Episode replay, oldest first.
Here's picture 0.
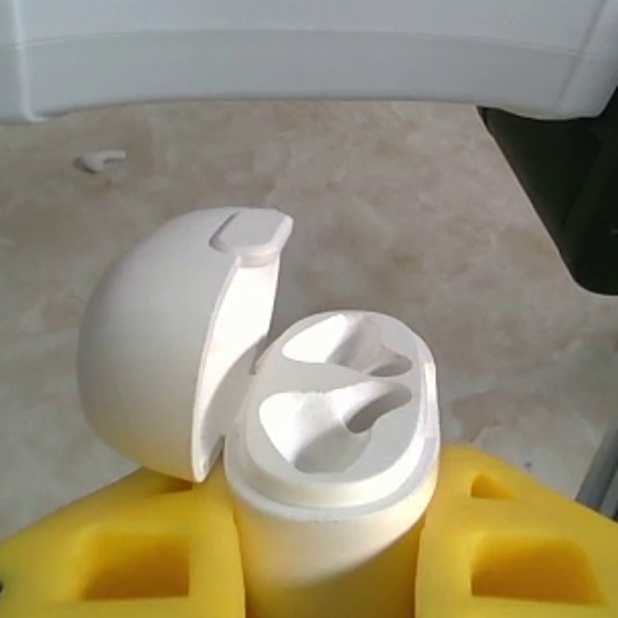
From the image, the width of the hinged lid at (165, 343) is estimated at 0.016 m.
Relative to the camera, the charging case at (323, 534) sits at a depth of 0.070 m.
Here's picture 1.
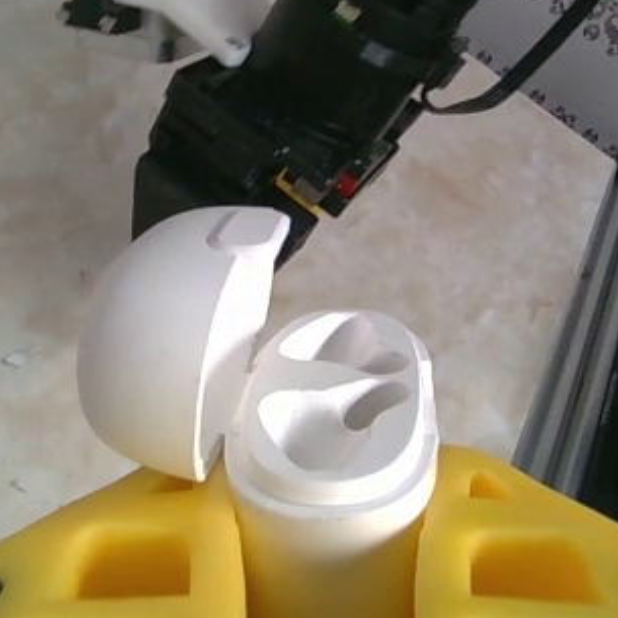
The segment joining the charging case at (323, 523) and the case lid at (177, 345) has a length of 0.020 m.
